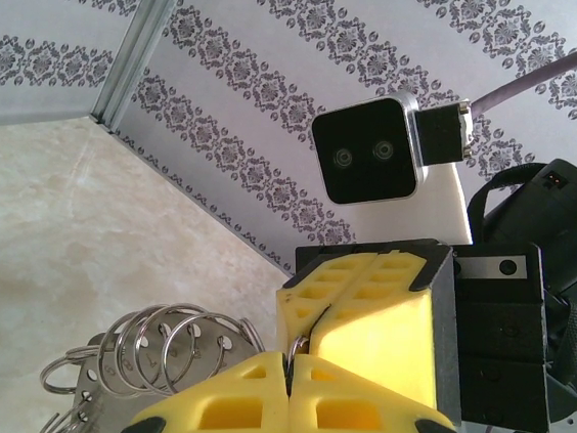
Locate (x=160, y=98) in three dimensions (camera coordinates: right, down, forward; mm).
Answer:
(-234, -214, 736)

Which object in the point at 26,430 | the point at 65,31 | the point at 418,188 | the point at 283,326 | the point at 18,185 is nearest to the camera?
the point at 283,326

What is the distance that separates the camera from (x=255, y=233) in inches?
29.88

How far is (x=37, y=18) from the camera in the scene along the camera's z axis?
525 millimetres

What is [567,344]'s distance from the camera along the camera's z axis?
0.728 ft

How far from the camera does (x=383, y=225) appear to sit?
0.183 metres

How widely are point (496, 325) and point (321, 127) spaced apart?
4.16 inches

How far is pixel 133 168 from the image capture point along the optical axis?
0.643 meters

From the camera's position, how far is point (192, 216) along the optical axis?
2.092 feet

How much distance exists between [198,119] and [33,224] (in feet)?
1.202

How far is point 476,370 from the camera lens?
0.149 meters

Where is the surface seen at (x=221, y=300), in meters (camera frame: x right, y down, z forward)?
(-0.087, 0.109, 0.520)

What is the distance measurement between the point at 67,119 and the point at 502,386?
0.735 metres

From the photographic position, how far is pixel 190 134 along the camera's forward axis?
740 mm

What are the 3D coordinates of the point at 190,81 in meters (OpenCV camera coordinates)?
(-0.172, -0.237, 0.712)

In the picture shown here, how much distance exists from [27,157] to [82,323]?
0.863 feet

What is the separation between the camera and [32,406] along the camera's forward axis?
29.7 centimetres

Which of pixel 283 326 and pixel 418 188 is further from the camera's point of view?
pixel 418 188

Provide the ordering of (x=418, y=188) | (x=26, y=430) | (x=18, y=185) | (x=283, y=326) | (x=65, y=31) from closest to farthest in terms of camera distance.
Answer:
(x=283, y=326) < (x=418, y=188) < (x=26, y=430) < (x=18, y=185) < (x=65, y=31)

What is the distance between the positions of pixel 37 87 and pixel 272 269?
0.448 meters

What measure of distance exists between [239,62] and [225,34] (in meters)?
0.051

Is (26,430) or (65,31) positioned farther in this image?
(65,31)

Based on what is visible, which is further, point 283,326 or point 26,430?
point 26,430
